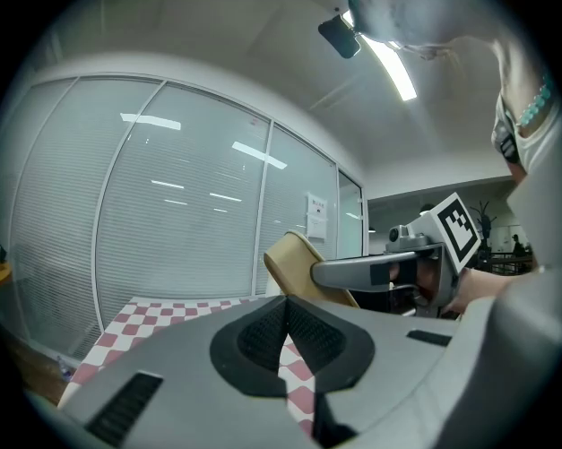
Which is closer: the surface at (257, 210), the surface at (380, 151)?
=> surface at (257, 210)
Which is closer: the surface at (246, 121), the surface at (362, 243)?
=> surface at (246, 121)
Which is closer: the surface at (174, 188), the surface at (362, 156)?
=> surface at (174, 188)
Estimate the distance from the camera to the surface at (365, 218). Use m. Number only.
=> 2.20
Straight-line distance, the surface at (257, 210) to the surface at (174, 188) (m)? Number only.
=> 0.59
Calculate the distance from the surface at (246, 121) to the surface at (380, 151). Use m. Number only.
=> 2.49
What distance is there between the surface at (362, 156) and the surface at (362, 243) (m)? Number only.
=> 1.79
